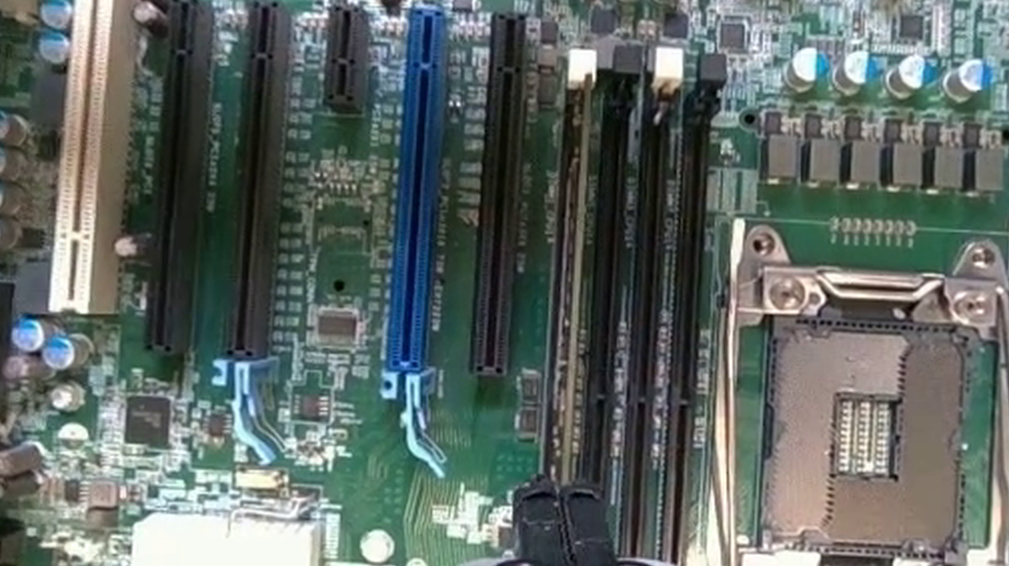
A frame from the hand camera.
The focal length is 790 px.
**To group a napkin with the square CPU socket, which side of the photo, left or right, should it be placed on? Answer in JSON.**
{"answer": "right"}

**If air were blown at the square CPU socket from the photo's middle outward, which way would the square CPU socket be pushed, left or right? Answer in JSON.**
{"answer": "right"}

